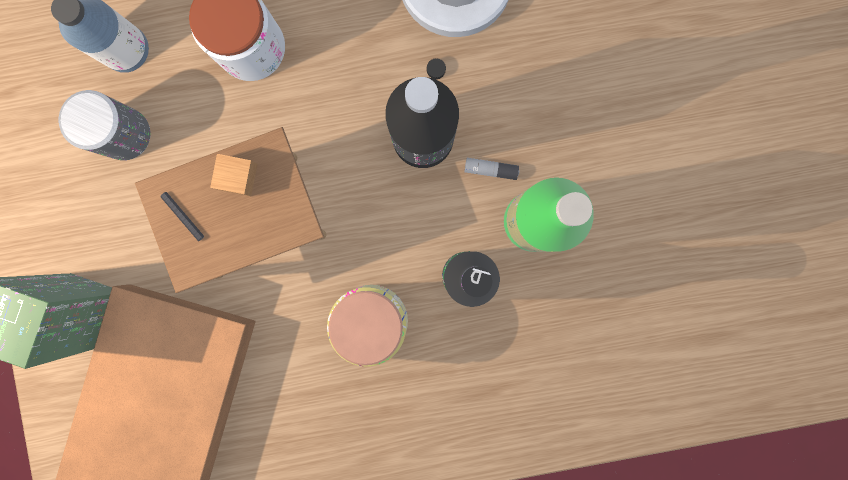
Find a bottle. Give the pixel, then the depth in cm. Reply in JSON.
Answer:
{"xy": [101, 33], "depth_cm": 95.9}

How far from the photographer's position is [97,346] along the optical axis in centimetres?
102.5

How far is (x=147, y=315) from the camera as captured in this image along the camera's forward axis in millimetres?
1025

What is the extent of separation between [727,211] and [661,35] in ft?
0.763

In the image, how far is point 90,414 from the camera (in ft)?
3.359

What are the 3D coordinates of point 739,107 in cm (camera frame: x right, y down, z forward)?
(39.0, -16.4, 108.9)

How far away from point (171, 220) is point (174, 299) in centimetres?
15.7

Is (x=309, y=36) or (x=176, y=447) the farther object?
(x=309, y=36)

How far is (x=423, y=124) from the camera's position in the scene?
0.857 m

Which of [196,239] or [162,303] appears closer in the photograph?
[196,239]

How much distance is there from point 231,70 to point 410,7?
8.91 inches

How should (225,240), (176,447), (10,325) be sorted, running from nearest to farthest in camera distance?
(10,325) → (225,240) → (176,447)

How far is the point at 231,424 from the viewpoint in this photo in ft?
3.561

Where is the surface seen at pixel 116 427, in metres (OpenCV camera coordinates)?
(-0.357, 0.218, 1.023)

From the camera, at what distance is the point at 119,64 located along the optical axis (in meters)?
1.051

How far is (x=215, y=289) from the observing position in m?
1.088

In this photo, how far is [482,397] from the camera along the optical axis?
108.5 centimetres

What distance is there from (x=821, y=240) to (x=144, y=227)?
83.6cm
